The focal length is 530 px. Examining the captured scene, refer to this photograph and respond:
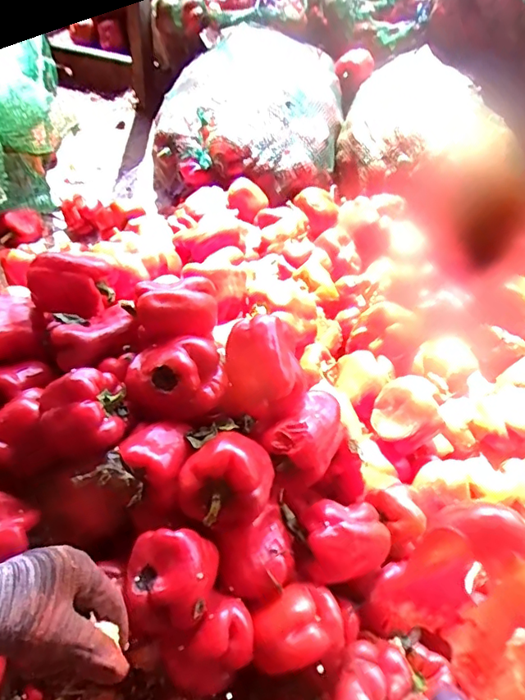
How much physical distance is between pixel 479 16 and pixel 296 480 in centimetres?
124.5

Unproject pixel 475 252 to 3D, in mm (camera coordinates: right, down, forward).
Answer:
(522, -238, 1299)

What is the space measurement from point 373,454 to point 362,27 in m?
1.16

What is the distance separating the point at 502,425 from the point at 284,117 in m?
0.80

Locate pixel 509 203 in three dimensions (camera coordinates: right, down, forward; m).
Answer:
(0.585, -0.346, 1.251)

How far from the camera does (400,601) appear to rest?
306 millimetres

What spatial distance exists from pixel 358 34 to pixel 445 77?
0.28 meters

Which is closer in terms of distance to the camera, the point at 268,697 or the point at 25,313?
the point at 268,697

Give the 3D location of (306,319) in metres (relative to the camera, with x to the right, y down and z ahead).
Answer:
(0.065, -0.045, 0.781)

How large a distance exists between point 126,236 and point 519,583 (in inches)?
25.90

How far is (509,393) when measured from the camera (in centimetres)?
83.7

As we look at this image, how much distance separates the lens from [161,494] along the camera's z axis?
559 mm

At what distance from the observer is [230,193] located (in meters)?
1.10

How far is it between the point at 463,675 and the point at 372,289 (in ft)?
2.11

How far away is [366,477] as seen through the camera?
27.68 inches

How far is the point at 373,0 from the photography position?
1343 millimetres

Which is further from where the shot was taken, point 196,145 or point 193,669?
point 196,145

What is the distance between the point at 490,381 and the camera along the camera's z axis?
0.92 m

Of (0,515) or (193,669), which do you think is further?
(0,515)

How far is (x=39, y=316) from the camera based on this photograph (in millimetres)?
741

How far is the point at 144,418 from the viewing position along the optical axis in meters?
0.60

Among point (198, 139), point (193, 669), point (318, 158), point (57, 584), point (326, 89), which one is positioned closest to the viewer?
point (57, 584)

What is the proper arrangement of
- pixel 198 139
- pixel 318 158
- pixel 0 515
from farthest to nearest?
1. pixel 318 158
2. pixel 198 139
3. pixel 0 515
